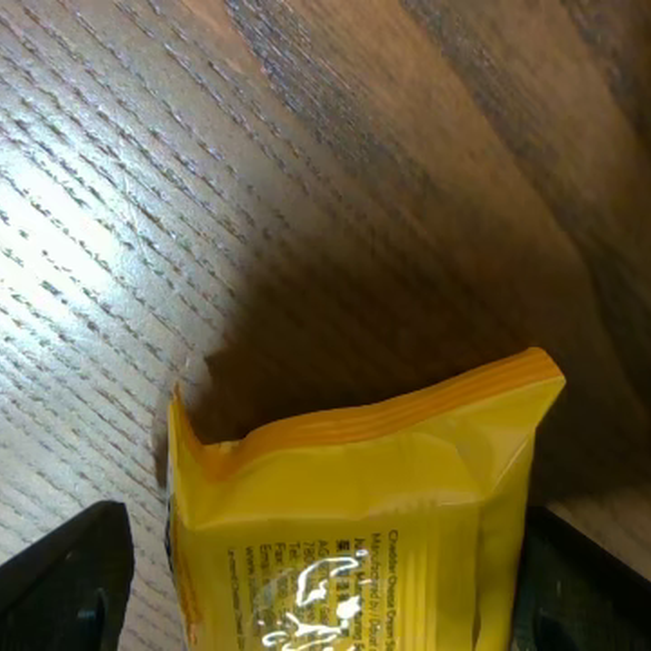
Required end-effector translation to the yellow-orange snack packet?
=> 0.6cm to the right / 1.5cm up / 1.1cm back
